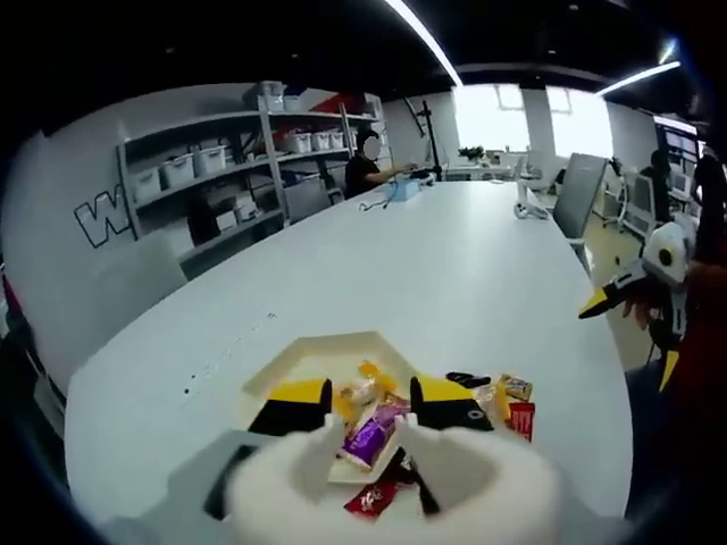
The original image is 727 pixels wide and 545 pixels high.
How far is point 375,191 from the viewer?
167.4cm

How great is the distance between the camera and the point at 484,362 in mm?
256

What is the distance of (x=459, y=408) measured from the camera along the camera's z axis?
2.77 inches

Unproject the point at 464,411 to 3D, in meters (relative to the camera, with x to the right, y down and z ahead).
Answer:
(0.034, 0.048, 0.069)

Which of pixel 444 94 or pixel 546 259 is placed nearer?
pixel 546 259

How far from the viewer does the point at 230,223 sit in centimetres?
207.3

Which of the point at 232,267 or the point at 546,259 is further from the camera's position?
the point at 232,267

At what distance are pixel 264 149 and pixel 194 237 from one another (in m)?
1.267

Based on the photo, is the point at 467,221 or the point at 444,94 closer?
the point at 467,221

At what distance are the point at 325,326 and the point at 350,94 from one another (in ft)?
15.855

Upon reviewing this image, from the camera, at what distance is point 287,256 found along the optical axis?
2.476ft

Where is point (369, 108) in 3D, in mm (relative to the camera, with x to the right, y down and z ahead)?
(34, -3105, 3746)

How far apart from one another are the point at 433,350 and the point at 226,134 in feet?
9.766

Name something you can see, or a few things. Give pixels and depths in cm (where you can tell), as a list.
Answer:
- office chair (579, 193)
- cream tray container (298, 361): 30.1 cm
- purple-wrapped snack (373, 435): 18.2 cm
- white table (454, 261): 50.4 cm

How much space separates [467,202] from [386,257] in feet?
2.001

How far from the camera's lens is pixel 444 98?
4.150m

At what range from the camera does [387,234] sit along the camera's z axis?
2.473 feet

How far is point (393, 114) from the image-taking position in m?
4.759
